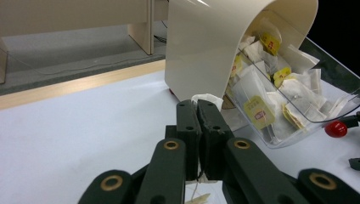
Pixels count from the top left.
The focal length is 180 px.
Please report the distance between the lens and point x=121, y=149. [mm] ~273 millimetres
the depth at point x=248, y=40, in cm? ~24.7 centimetres
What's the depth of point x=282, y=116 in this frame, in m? ~0.189 metres
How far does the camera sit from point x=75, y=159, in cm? ~25.2 centimetres
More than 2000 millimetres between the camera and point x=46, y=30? no
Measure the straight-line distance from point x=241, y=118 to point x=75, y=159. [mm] ~247 millimetres
